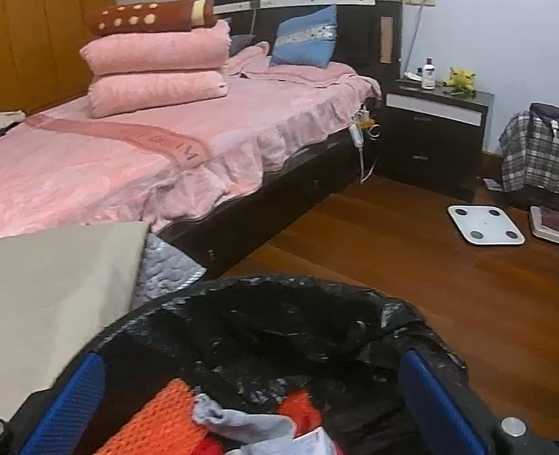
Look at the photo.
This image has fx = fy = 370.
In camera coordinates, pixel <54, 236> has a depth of 50 centimeters.
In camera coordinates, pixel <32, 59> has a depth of 251 centimeters.
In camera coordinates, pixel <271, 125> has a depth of 122 centimeters.
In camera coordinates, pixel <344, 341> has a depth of 34 centimeters.
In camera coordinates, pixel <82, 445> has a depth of 24 centimeters.
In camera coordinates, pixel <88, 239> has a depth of 49 centimeters.
